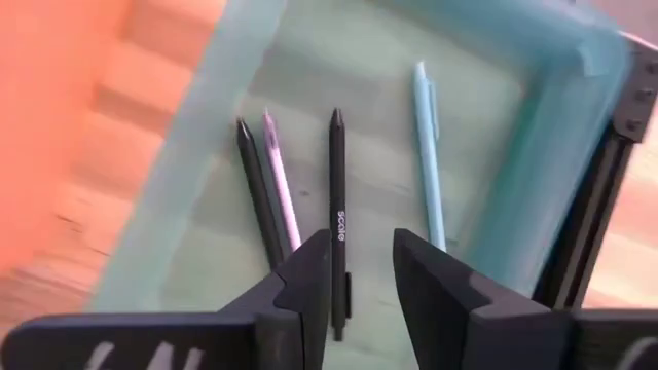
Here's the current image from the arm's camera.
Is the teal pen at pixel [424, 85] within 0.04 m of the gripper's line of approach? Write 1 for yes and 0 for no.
0
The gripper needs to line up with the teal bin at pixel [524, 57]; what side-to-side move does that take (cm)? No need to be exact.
Right by 12 cm.
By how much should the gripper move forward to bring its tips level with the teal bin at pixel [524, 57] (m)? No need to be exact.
Around 0.15 m.
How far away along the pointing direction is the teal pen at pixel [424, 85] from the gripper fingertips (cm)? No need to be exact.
Around 13 cm.
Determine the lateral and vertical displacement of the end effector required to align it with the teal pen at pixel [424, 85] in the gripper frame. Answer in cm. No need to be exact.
Right by 5 cm, up by 4 cm.
